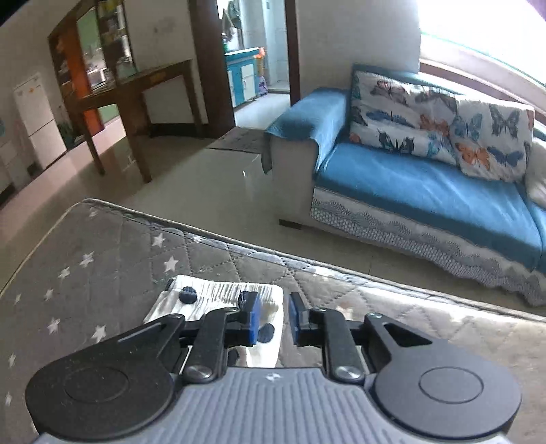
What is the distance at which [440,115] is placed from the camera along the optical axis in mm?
996

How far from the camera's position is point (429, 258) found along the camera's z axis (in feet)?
3.00

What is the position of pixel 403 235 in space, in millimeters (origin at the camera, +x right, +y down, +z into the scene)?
(514, -12, 913)

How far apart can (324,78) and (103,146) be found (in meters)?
2.76

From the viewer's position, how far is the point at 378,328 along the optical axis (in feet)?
0.25

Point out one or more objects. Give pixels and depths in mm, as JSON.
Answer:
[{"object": "blue sofa", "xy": [427, 184], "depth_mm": 892}, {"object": "wooden table", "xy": [137, 89], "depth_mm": 1384}]

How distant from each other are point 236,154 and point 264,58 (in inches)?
84.94

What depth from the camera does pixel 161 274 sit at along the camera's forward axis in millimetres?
302

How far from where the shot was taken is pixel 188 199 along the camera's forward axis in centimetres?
150.8

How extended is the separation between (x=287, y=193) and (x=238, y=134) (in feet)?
4.38

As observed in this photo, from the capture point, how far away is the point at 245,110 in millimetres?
2644

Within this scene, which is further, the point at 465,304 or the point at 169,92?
the point at 169,92

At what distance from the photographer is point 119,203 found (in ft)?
5.27

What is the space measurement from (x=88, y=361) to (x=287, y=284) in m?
0.24

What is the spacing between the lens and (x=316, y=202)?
102.9cm

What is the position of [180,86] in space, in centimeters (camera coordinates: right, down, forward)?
(-82.0, -133.7, 187.1)

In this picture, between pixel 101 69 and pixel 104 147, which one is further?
pixel 101 69

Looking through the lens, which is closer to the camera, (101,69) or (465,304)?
(465,304)
